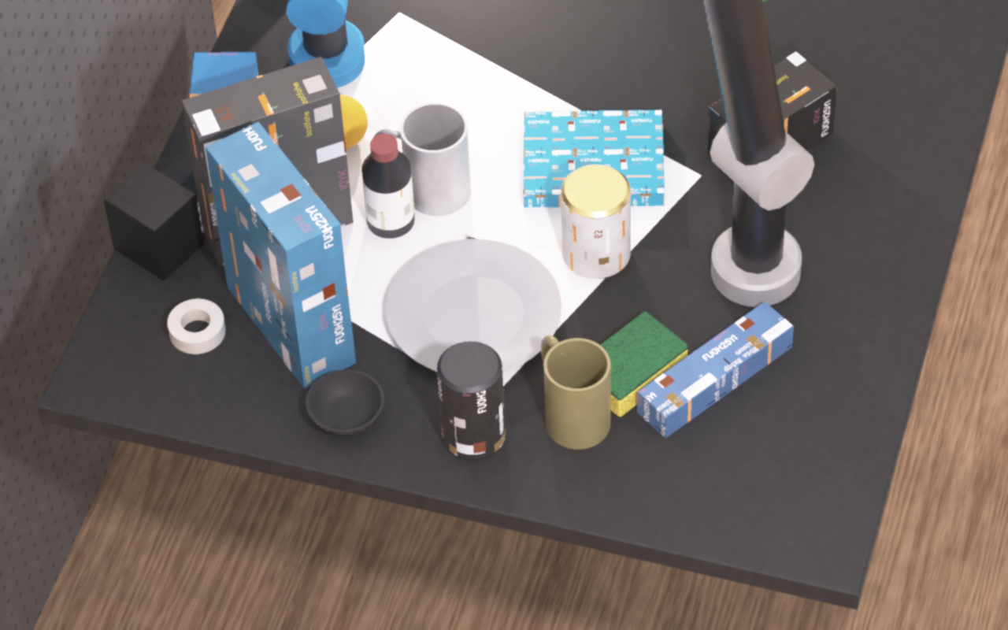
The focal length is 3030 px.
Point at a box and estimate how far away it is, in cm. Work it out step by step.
Location: (714, 369)
Edges: (645, 419), (784, 319)
Size in the image = √((784 − 645)² + (419 − 319)²) = 171 px
Real size ≈ 18.6 cm
Depth = focal length × real size ÷ size in the image = 3030 × 18.6 ÷ 171 = 329.6 cm
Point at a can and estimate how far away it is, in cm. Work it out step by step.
Location: (596, 221)
Edges: (595, 164), (595, 278)
Size in the image = 278 − 164 = 114 px
Real size ≈ 12.5 cm
Depth = focal length × real size ÷ size in the image = 3030 × 12.5 ÷ 114 = 332.2 cm
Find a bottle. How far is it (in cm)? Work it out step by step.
Location: (387, 189)
Edges: (363, 188), (411, 183)
Size in the image = √((411 − 363)² + (188 − 183)²) = 48 px
Real size ≈ 5.2 cm
Depth = focal length × real size ÷ size in the image = 3030 × 5.2 ÷ 48 = 328.2 cm
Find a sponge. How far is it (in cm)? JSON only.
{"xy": [639, 358], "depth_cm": 315.6}
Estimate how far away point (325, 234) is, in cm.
302.5
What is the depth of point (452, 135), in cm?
332.4
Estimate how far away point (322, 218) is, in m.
3.031
